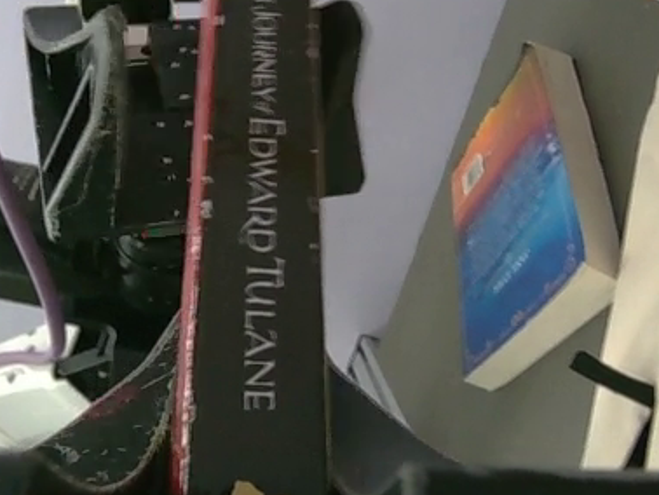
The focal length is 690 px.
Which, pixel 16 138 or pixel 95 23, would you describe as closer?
pixel 95 23

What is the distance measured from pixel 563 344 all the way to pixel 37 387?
0.315m

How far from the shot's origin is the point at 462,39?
28.53 inches

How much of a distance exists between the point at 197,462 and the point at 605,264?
0.363 metres

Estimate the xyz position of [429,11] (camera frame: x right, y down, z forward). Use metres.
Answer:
(0.103, -0.245, 0.713)

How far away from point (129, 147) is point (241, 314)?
0.173 m

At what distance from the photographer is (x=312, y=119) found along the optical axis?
0.315 feet

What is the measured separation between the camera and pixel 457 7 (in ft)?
2.345

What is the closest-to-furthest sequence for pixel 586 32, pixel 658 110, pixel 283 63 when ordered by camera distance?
pixel 283 63 → pixel 658 110 → pixel 586 32

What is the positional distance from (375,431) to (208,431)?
0.022m

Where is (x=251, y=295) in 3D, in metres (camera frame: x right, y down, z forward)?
(-0.010, 0.006, 0.084)

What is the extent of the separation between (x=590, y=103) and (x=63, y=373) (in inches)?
15.01

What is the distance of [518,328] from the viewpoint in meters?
0.444

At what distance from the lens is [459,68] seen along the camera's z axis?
0.733 metres

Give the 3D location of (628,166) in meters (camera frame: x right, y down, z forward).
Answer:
(0.177, -0.048, 0.422)

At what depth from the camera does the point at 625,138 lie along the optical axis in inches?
17.08

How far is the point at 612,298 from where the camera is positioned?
40.3 centimetres

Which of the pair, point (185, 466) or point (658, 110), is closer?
point (185, 466)

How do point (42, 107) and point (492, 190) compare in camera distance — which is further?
point (492, 190)

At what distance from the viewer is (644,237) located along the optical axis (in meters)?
0.374

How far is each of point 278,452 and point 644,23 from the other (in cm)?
45.1

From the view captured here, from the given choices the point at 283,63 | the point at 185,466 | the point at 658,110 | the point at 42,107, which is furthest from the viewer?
the point at 658,110

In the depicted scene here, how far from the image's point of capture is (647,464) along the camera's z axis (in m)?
0.322
